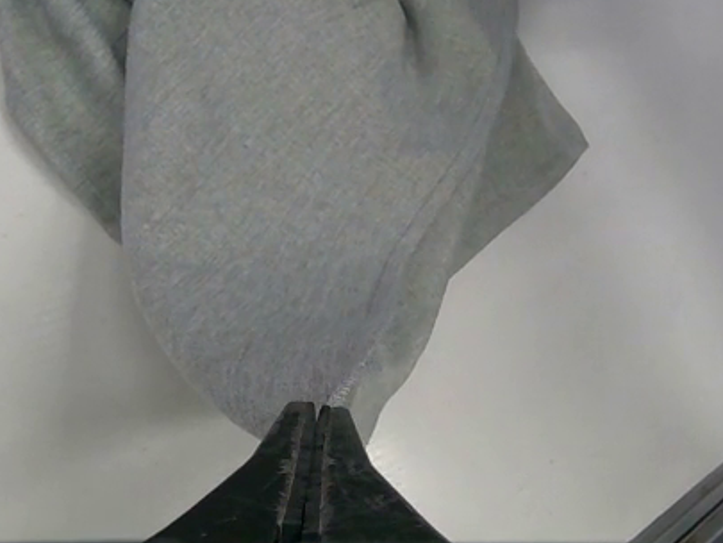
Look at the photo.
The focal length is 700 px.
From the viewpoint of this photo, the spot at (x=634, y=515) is 460mm away.
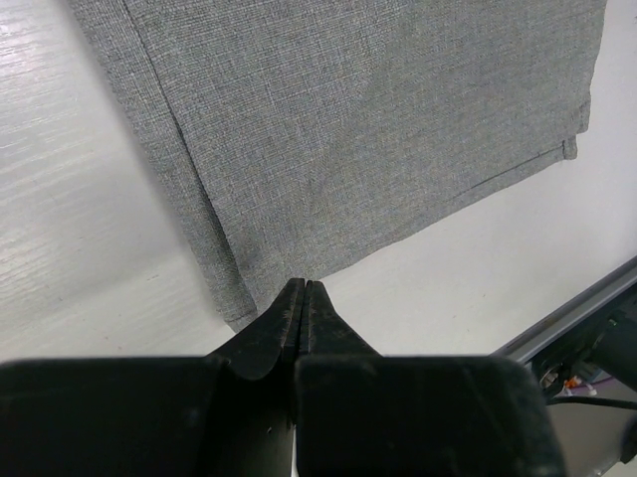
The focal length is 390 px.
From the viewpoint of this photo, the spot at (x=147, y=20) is 126mm away.
